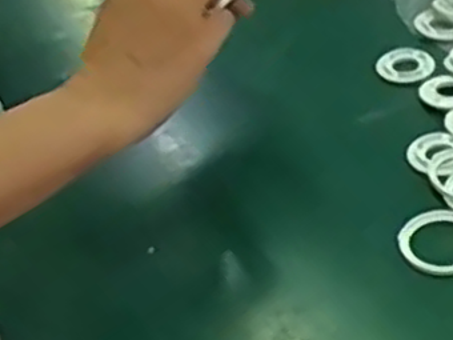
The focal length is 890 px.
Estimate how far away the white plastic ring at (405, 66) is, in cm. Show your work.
Edge pixels: (374, 66), (435, 66)
Actual size ≈ 4.8 cm
Apparent size = 435 - 374 = 61 px
Distance = focal length · actual size / apparent size = 890 · 4.8 / 61 = 70.0 cm
